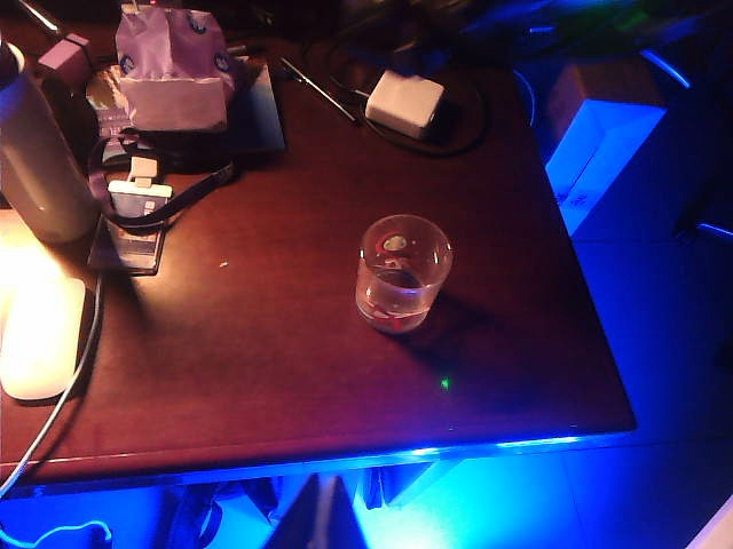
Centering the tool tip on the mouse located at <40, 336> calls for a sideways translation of 279mm left.
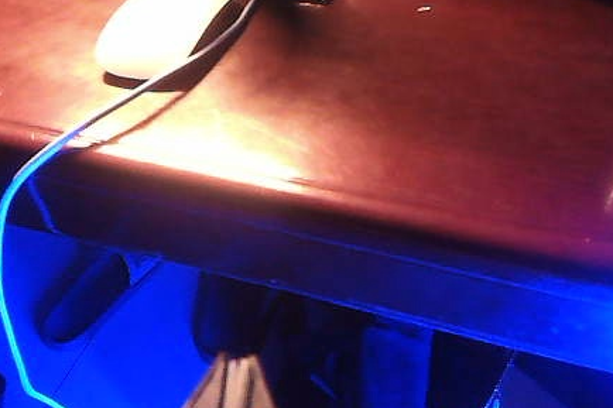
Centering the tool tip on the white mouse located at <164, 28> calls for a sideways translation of 73mm left.
